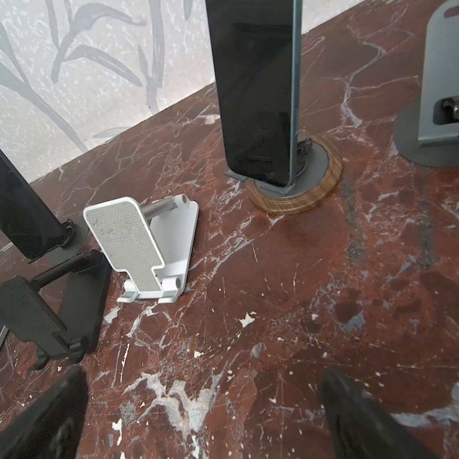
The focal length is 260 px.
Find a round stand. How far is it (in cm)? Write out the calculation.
Location: (318, 179)
Opposite edges: (259, 207), (339, 155)
Apparent size = √((339 - 259)² + (207 - 155)²) = 95 px
Physical size ≈ 8.7 cm
Distance = focal length · physical size / apparent size = 260 · 8.7 / 95 = 23.8 cm
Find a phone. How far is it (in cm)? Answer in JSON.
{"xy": [254, 27], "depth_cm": 16.1}
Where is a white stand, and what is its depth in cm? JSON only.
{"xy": [145, 238], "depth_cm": 22.2}
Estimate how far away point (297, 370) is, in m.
0.18
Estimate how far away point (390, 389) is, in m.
0.15
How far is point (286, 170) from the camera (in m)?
0.20
